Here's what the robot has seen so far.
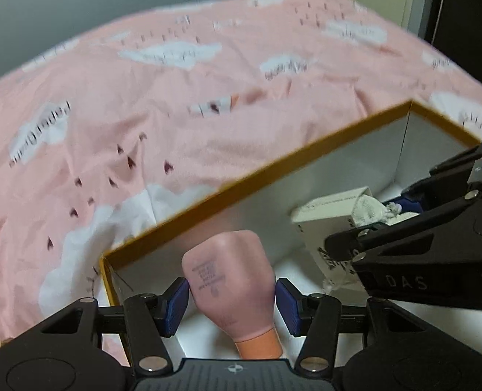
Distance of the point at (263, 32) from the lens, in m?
0.689 m
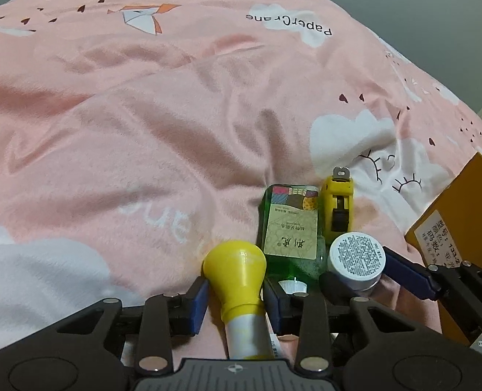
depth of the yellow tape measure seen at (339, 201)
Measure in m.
0.190 m
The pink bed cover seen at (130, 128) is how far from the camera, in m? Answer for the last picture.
0.164 m
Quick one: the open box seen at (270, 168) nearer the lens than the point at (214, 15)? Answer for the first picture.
Yep
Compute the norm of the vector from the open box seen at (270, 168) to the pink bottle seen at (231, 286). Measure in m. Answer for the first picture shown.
0.083 m
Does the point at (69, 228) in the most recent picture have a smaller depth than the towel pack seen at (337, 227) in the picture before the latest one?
Yep
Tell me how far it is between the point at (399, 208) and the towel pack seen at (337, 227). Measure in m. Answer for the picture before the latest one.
0.043 m
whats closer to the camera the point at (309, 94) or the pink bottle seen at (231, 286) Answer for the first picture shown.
The pink bottle seen at (231, 286)
